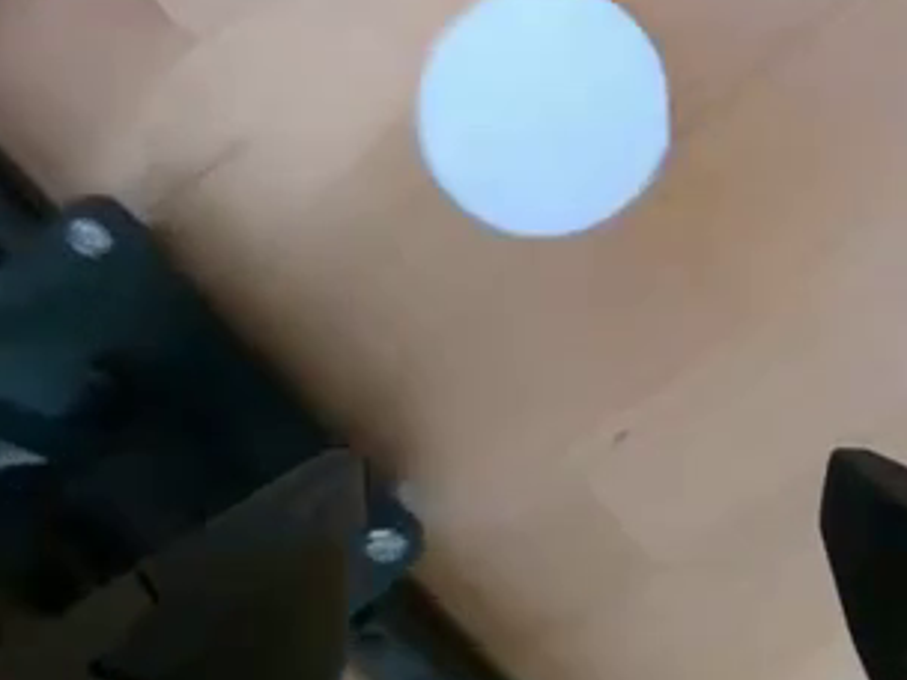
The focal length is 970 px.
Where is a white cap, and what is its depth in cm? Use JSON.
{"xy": [544, 108], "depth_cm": 16.7}
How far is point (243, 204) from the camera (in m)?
0.245
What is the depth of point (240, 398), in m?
0.240
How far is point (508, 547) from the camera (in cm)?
27.6
